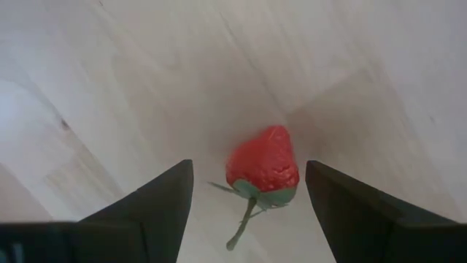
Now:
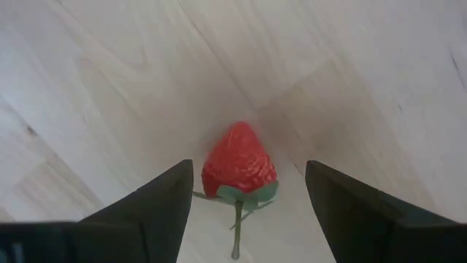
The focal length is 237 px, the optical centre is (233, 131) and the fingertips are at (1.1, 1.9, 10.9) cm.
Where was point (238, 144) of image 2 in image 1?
[268, 146]
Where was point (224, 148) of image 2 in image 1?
[251, 149]
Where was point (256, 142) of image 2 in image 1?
[286, 145]
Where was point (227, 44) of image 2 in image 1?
[259, 48]
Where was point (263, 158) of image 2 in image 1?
[290, 160]
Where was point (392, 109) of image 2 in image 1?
[423, 121]
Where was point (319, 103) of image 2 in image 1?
[348, 111]
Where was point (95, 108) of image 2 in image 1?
[127, 105]
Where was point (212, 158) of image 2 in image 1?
[239, 158]
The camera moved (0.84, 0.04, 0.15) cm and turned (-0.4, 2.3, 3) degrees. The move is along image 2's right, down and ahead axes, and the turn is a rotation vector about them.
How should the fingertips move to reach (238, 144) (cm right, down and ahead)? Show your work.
In image 1: (268, 146)
Lens distortion: small
Corrected for the turn = (268, 146) rotated by (0.4, -2.3, -3) degrees = (259, 143)
Parallax in x = 259 - 238 = 21 px
Pixels from centre = 259 - 233 = 26 px
Depth = (focal length × move right - pixels from centre × move ahead) / parallax = (237 × 0.84 - 26 × 0.15) / 21 = (199.08 - 3.9) / 21 = 195.18 / 21 = 9.3 cm
Right of the camera = (x - centre x) × depth / focal length = (238 - 233) × 9.3 / 237 = 0.2 cm
Down from the camera = (y - centre y) × depth / focal length = (144 - 131) × 9.3 / 237 = 0.5 cm
Offset = (right, down, depth) - fingertips = (0.2, 0.5, 9.3) - (1.1, 1.9, 10.9) = (-0.9, -1.4, -1.6) cm
If I closed now, would that point be between the fingertips? no
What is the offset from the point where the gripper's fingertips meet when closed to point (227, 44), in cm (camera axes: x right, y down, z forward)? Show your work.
In image 1: (259, 48)
Lens distortion: small
Corrected for the turn = (259, 48) rotated by (0.4, -2.3, -3) degrees = (245, 45)
Parallax in x = 245 - 227 = 18 px
Pixels from centre = 245 - 233 = 12 px
Depth = (focal length × move right - pixels from centre × move ahead) / parallax = (237 × 0.84 - 12 × 0.15) / 18 = (199.08 - 1.8) / 18 = 197.28 / 18 = 11.0 cm
Right of the camera = (x - centre x) × depth / focal length = (227 - 233) × 11.0 / 237 = -0.3 cm
Down from the camera = (y - centre y) × depth / focal length = (44 - 131) × 11.0 / 237 = -4.0 cm
Offset = (right, down, depth) - fingertips = (-0.3, -4.0, 11.0) - (1.1, 1.9, 10.9) = (-1.4, -5.9, 0.1) cm
If I closed now, would that point be between the fingertips? no
